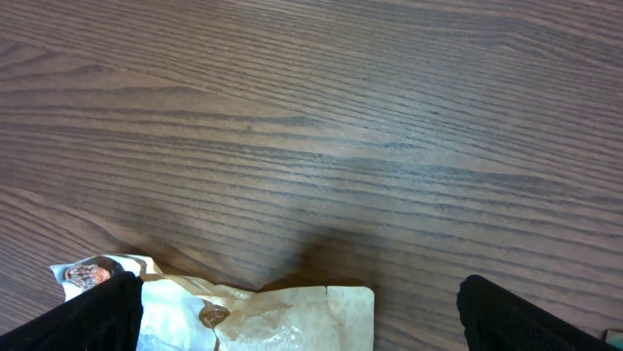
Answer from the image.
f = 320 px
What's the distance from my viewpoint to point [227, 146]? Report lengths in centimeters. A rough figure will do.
Around 24 centimeters.

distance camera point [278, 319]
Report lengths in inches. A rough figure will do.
That's 7 inches.

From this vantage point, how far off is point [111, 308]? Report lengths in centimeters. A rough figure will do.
Approximately 8 centimeters.

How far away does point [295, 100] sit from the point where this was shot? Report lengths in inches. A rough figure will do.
Roughly 9 inches.

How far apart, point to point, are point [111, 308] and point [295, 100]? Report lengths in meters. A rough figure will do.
Around 0.18 meters.

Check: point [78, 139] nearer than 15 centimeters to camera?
Nope

